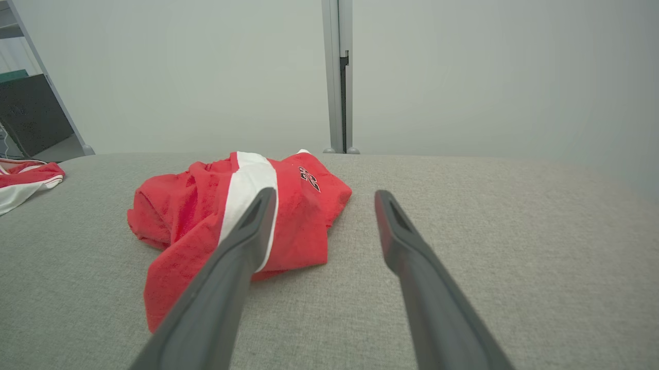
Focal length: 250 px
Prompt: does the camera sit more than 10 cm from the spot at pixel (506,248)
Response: yes

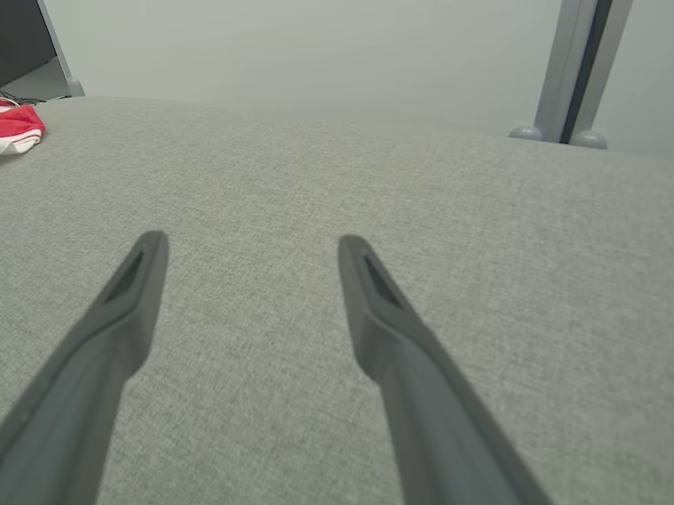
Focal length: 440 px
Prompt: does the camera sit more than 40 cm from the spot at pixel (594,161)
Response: no

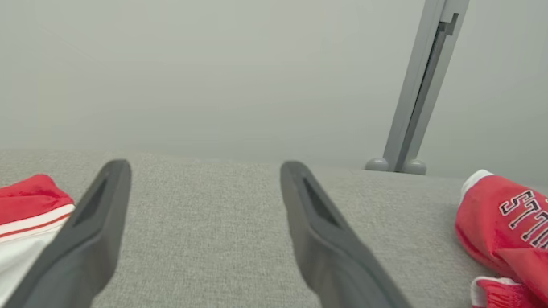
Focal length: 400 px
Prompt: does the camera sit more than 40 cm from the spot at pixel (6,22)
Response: yes

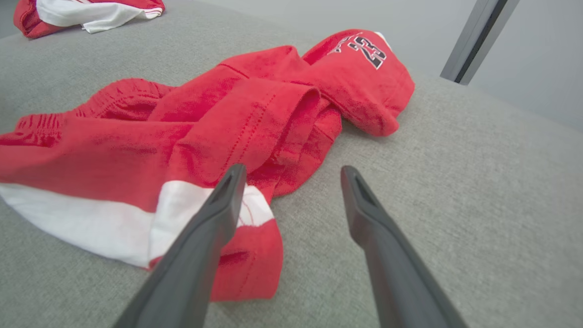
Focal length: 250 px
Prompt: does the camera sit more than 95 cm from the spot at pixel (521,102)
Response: no

